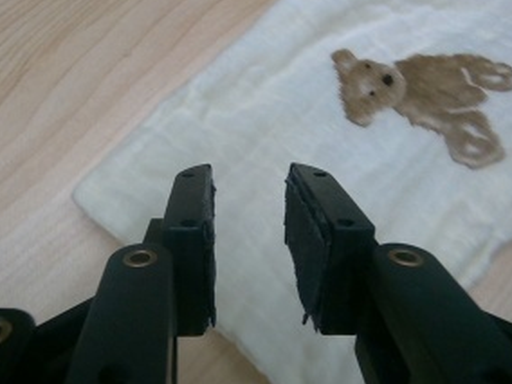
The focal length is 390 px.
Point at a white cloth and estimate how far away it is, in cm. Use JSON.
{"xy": [253, 118], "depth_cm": 17.2}
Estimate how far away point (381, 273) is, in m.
0.070
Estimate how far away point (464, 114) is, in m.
0.177
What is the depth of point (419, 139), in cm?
17.2
